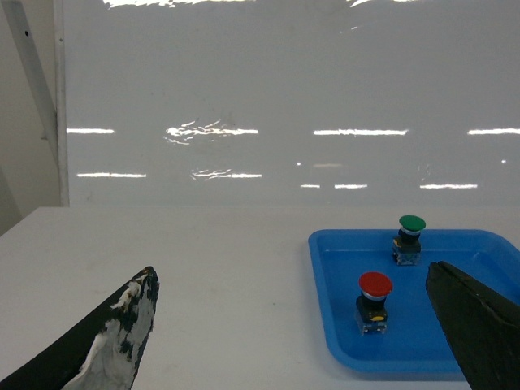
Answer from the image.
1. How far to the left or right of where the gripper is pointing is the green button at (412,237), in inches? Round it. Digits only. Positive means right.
8
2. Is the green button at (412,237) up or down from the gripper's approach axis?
down
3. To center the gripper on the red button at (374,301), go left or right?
right
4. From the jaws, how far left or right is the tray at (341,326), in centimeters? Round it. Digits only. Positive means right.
9
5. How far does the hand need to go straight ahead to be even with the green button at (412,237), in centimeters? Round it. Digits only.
32
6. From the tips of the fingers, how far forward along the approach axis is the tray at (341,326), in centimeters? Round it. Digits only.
20
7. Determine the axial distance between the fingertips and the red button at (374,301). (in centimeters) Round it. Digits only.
19
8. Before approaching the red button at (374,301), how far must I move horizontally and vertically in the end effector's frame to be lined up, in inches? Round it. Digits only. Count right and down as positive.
(5, 9)
